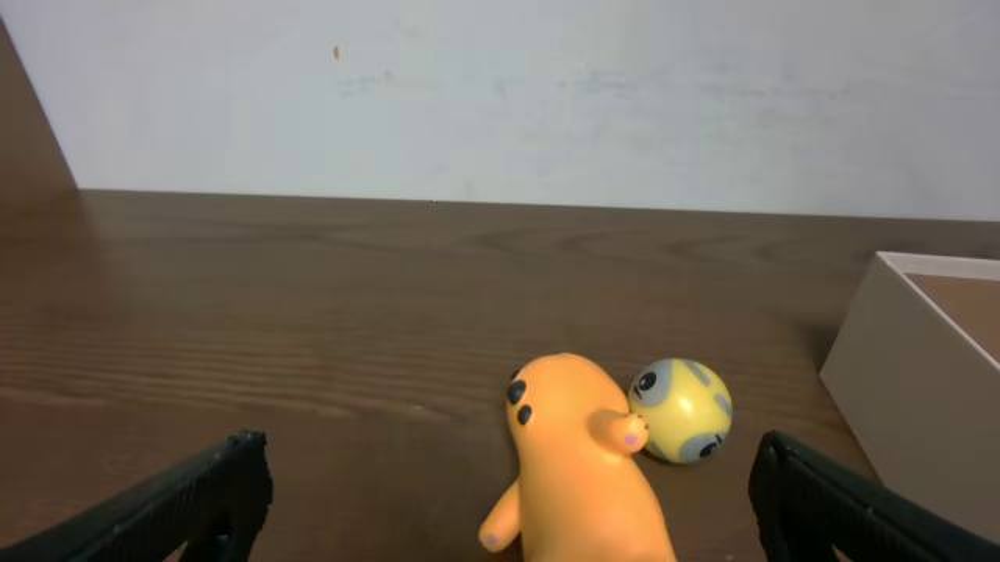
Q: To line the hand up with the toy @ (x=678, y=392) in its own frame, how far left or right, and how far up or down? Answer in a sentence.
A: Move the gripper 9.8 cm to the right and 10.6 cm down.
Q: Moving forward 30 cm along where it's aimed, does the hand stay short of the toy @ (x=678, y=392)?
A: No.
